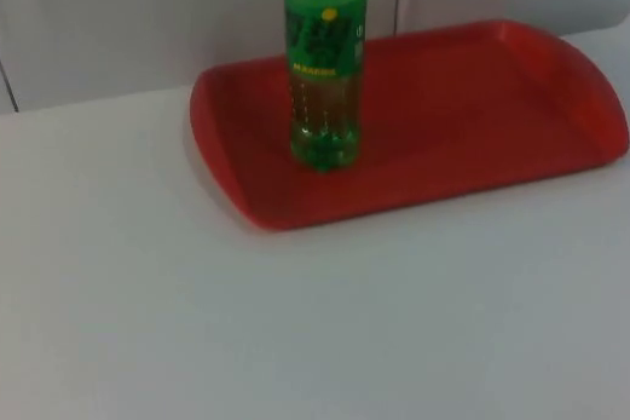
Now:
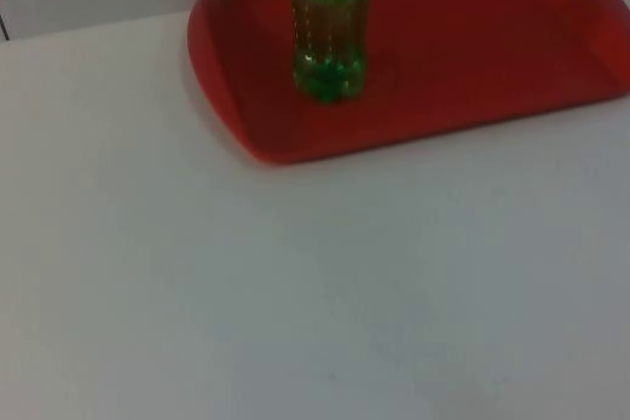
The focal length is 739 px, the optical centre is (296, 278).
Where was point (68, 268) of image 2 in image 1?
[72, 332]
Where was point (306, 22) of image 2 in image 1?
[303, 98]
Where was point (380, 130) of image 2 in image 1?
[374, 198]
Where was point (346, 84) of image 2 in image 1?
[341, 154]
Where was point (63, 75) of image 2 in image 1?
[70, 146]
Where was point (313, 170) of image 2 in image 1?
[310, 236]
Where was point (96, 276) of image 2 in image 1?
[99, 341]
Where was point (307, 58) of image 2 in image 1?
[304, 131]
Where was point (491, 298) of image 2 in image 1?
[484, 361]
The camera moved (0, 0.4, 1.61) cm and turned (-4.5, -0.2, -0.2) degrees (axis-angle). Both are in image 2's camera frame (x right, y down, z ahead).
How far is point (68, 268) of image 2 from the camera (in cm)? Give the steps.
Match in image 1: (72, 332)
Lens distortion: small
Corrected for the turn = (72, 332) rotated by (4.5, 0.2, 0.2) degrees = (75, 273)
Shift in x = 75 - 68 = 7 px, too small to triangulate
Estimated depth ≈ 52.1 cm
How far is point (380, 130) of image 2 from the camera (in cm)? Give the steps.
Match in image 1: (374, 198)
Lens distortion: small
Corrected for the turn = (374, 198) rotated by (4.5, 0.2, 0.2) degrees = (378, 139)
Shift in y = 139 - 130 = 9 px, too small to triangulate
Estimated depth ≈ 59.3 cm
